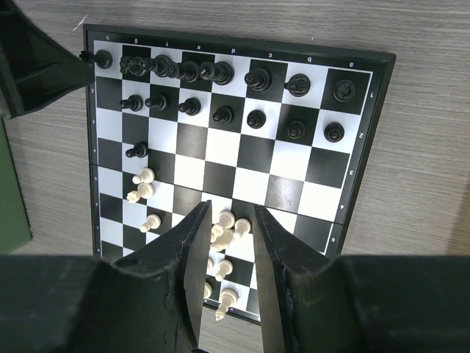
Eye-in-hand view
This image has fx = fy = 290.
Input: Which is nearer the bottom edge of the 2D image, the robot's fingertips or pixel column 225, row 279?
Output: pixel column 225, row 279
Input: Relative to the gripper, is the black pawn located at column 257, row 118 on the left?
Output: no
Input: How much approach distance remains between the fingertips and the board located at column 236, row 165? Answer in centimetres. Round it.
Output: 10 cm
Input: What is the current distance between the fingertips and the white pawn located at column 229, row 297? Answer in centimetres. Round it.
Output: 19 cm
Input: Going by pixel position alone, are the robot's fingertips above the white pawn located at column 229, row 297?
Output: yes
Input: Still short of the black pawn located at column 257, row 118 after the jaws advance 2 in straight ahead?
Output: yes
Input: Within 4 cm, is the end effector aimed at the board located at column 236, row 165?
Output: no
